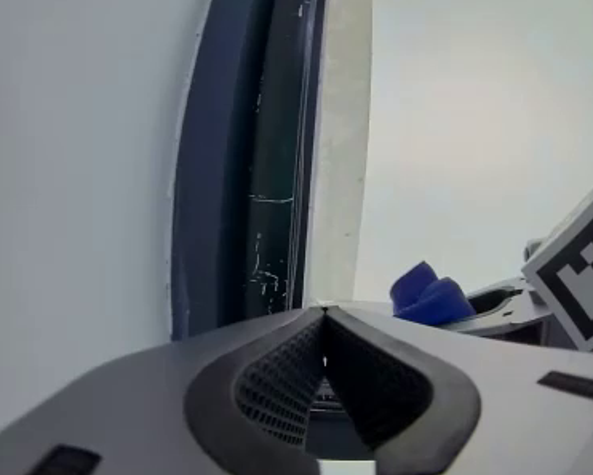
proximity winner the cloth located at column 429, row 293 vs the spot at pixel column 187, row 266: spot at pixel column 187, row 266
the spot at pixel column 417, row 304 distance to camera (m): 0.19
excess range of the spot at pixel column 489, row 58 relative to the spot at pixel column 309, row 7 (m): 0.06
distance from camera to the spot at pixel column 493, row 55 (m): 0.21
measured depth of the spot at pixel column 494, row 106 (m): 0.22
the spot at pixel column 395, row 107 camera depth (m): 0.24
